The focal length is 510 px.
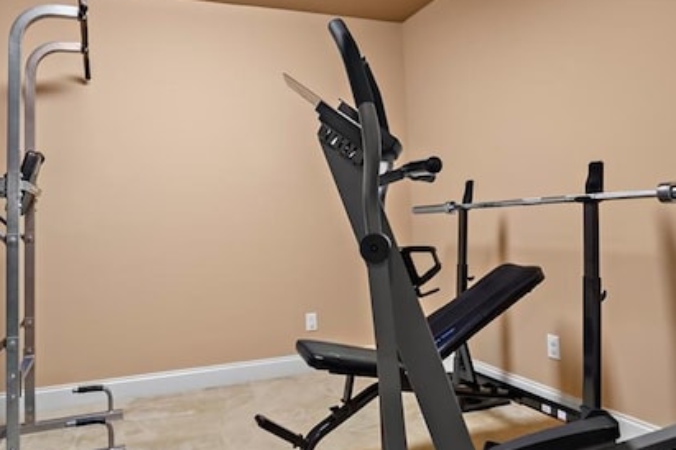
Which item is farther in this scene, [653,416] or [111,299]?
[111,299]

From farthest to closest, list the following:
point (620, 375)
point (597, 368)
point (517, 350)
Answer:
point (517, 350) → point (620, 375) → point (597, 368)

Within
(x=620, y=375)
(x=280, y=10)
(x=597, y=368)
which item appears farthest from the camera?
(x=280, y=10)

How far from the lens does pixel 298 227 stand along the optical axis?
339cm

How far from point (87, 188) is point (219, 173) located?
0.77m

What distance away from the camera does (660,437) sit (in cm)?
129

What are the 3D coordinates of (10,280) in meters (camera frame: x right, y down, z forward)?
(-1.30, 0.22, 1.96)

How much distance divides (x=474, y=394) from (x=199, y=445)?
1310 mm

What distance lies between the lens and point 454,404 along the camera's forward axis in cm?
108

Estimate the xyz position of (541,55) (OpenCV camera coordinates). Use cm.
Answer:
(102, -85, 258)

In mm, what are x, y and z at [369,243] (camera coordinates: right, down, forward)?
(63, 39, 1046)

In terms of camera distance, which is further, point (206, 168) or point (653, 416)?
point (206, 168)

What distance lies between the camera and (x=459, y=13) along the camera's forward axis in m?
3.15

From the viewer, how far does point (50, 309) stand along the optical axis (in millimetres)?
2821

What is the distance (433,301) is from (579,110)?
163cm

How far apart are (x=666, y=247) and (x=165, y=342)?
2629 mm

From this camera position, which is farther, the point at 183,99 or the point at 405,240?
the point at 405,240

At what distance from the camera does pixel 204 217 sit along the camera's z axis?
3164mm

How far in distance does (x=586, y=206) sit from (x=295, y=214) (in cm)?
191

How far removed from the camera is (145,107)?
120 inches

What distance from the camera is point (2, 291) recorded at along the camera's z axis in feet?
8.92

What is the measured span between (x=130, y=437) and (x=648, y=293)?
2.37 m

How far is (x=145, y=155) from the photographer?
3047 millimetres
